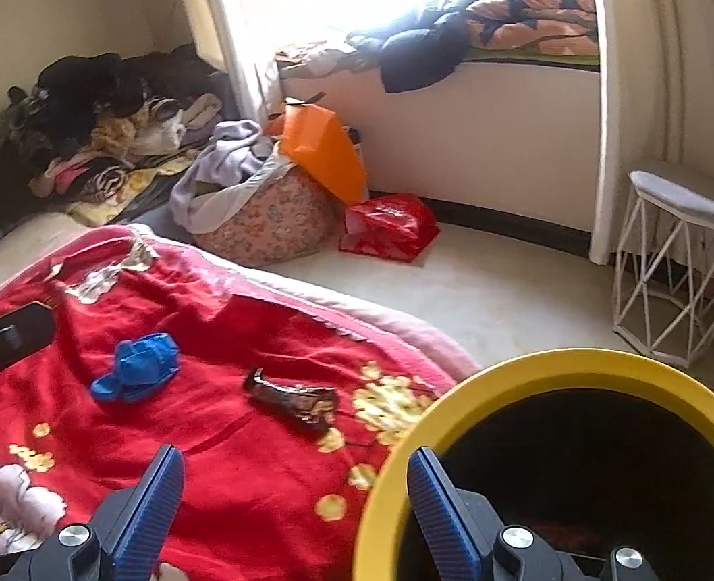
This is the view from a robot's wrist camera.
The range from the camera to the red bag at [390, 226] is 1.46 metres.
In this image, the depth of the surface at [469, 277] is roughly 1.31 metres.
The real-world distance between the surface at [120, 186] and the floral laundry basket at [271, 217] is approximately 0.69 metres.
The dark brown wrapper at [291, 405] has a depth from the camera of 0.27 metres.
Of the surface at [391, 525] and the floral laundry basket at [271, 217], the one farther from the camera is the floral laundry basket at [271, 217].
